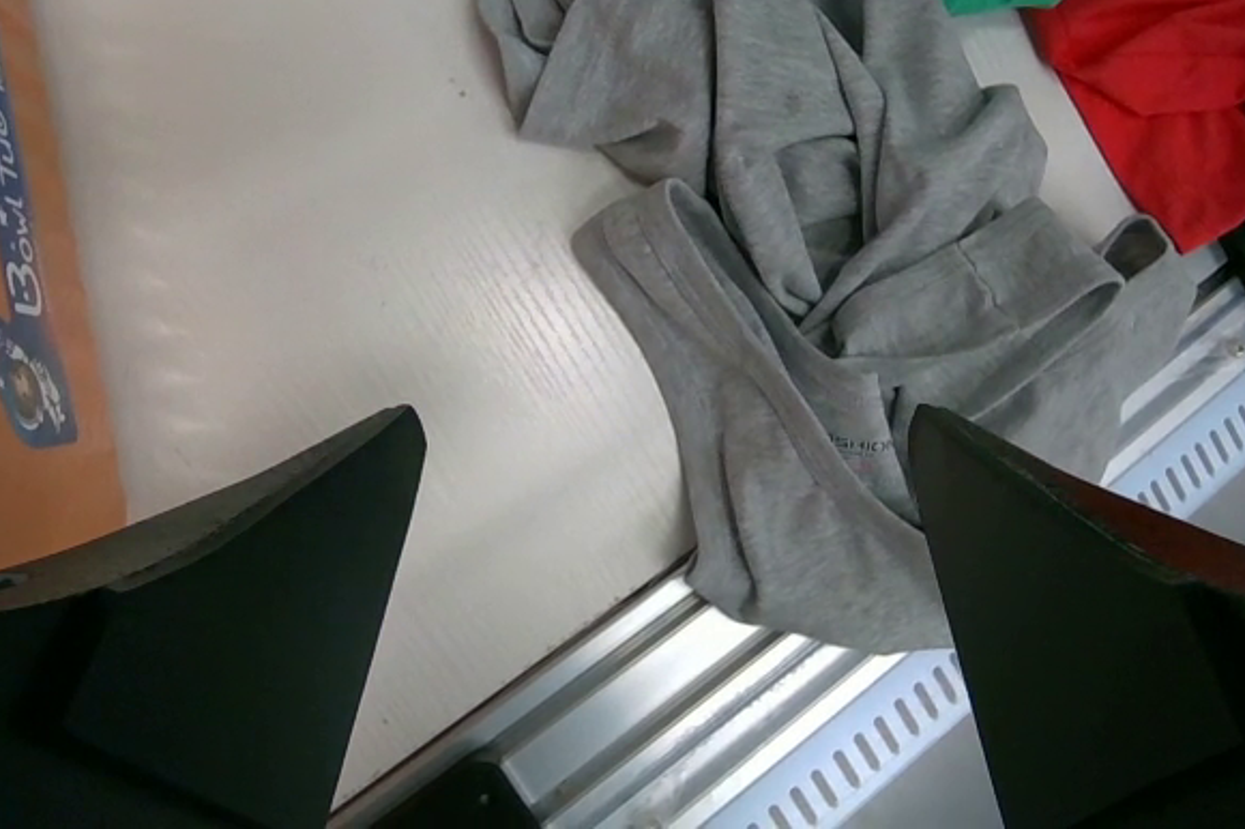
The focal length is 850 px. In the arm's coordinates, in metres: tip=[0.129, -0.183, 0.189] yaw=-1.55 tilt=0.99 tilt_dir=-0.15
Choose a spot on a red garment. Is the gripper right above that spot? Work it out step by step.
Red garment: at (1170, 61)
Spot straight below the gripper: (556, 408)
Error right in the picture: about 0.291 m
Error up in the picture: about 0.163 m
Picture right, in the arm's axes = (cos(yaw), sin(yaw)) = (cos(-1.55), sin(-1.55)) = (0.021, -1.000)
Picture up, in the arm's axes = (-sin(yaw), cos(yaw)) = (1.000, 0.021)
Move = error right * picture right + error up * picture up = 0.291 * (0.021, -1.000) + 0.163 * (1.000, 0.021) = (0.169, -0.288) m
Goal = tip + move = (0.129, -0.183) + (0.169, -0.288) = (0.298, -0.471) m
Distance to move = sqrt(0.169^2 + (-0.288)^2) = 0.334 m
Lined up (within 0.02 m)? 0.334 >= 0.02, so no
